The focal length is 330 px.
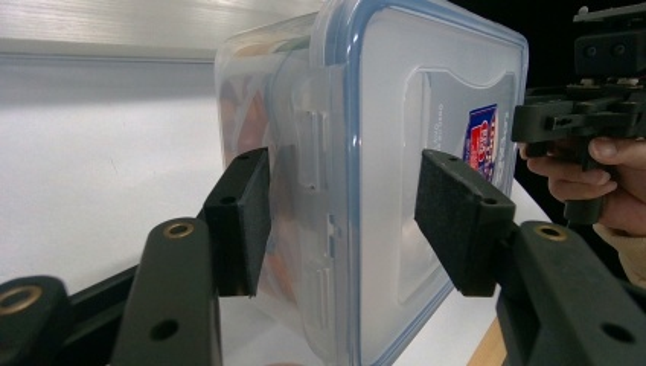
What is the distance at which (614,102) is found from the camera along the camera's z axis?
0.217m

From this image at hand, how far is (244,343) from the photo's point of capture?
0.165m

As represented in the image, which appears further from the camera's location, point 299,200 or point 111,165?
point 111,165

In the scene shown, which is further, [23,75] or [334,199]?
[23,75]

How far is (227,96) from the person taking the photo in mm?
147

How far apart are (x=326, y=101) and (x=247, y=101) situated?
0.050 m

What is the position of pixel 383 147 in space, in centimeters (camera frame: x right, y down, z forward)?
(2.1, -1.2, 11.4)

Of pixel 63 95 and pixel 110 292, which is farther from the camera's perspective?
pixel 63 95

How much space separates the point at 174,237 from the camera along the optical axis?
72 mm

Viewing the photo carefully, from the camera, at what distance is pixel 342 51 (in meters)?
0.088

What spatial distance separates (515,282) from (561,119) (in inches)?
7.32

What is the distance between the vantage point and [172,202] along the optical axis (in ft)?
0.626

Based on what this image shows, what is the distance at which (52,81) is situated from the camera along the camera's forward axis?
0.645 feet

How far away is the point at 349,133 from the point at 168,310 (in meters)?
0.061

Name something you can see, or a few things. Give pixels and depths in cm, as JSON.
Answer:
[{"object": "container", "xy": [396, 115], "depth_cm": 11.8}]

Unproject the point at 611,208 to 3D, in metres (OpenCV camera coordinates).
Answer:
(0.241, 0.021, 0.273)

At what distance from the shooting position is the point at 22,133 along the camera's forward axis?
17.0 cm

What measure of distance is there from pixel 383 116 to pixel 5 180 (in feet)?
0.576
